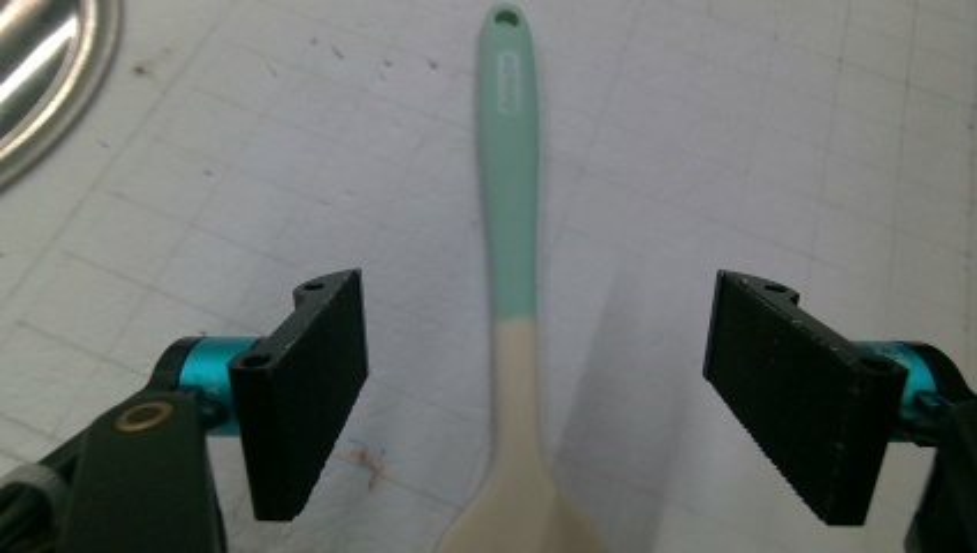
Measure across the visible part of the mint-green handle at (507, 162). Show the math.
True size ≈ 1.7 cm
Edges: (480, 162), (538, 162)
Apparent size = 538 - 480 = 58 px
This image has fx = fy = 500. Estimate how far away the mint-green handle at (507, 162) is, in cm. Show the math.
Distance = focal length × true size / apparent size = 500 × 1.7 / 58 = 14.7 cm
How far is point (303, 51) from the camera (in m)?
0.16
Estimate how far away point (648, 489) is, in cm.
12.0
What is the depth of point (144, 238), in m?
0.13
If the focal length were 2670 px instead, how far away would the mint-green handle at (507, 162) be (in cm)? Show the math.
Distance = focal length × true size / apparent size = 2670 × 1.7 / 58 = 78.3 cm
